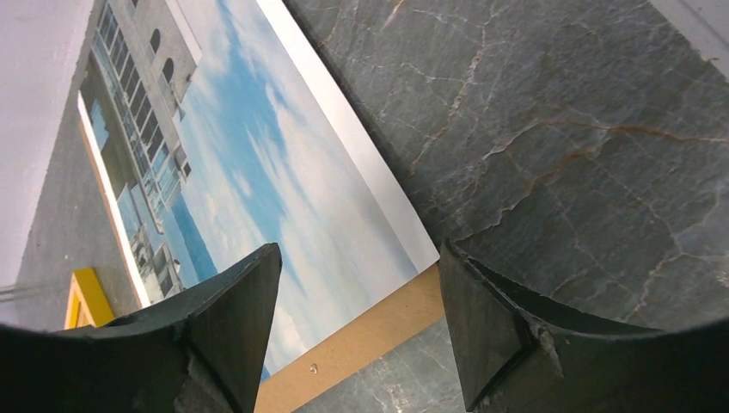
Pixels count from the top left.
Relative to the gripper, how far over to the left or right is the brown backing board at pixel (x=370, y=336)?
0.005 m right

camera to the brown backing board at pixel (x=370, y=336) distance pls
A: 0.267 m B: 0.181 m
B: 0.181 m

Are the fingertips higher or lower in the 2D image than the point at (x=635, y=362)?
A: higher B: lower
A: higher

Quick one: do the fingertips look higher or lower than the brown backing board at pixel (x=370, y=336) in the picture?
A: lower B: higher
B: higher

